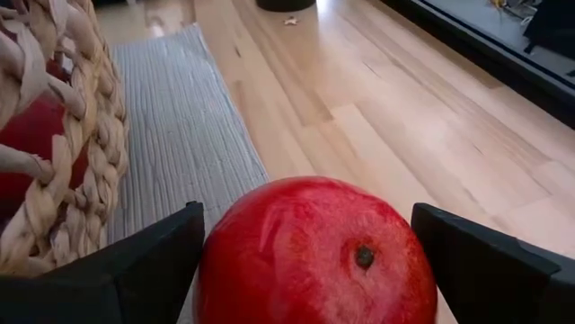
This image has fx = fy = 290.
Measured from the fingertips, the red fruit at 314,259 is 0.036 m away.
